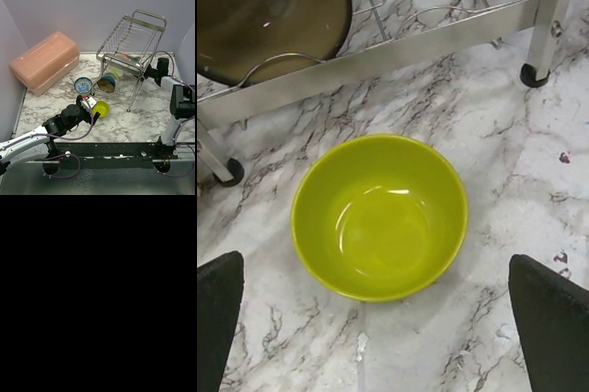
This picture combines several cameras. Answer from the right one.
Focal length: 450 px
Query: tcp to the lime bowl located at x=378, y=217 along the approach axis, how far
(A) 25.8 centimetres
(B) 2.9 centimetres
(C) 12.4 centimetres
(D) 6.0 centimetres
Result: C
